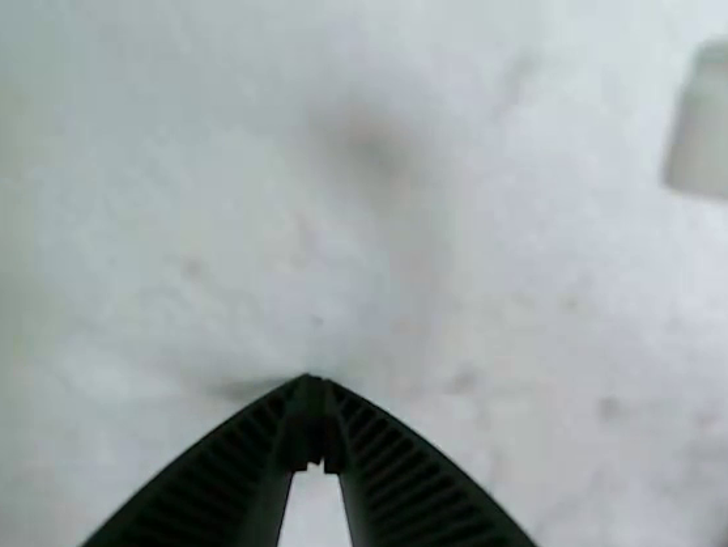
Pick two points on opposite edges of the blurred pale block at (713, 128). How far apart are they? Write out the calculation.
Physical size ≈ 3.0 cm
Edge pixels: (713, 42), (713, 196)
Size in pixels = 196 - 42 = 154 px
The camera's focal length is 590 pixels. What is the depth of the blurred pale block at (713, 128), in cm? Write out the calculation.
Depth = focal length · physical size / size in pixels = 590 · 3.0 / 154 = 11.5 cm
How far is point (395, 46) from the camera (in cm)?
10.8
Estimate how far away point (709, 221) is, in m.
0.13
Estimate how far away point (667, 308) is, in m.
0.14
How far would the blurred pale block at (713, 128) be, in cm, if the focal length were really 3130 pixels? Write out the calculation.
Depth = focal length · physical size / size in pixels = 3130 · 3.0 / 154 = 61.0 cm
